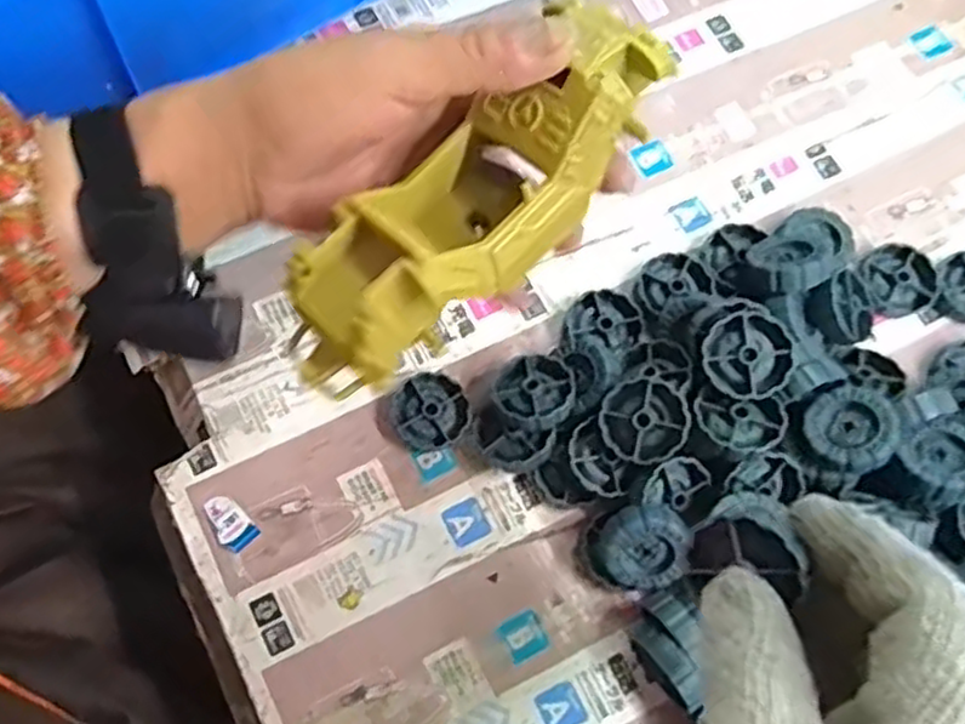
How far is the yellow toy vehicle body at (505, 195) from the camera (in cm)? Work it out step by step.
Endpoints: (301, 372), (652, 33)
Actual size: about 17.9 cm
Size in the image = sqrt((652 - 301)^2 + (372 - 33)^2) = 488 px
Focal length: about 810 px
Depth = focal length * actual size / size in the image = 810 * 17.9 / 488 = 29.7 cm
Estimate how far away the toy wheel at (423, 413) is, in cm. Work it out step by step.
Endpoints: (386, 413), (469, 413)
Actual size: about 4.2 cm
Size in the image = 469 - 386 = 83 px
Depth = focal length * actual size / size in the image = 810 * 4.2 / 83 = 41.0 cm
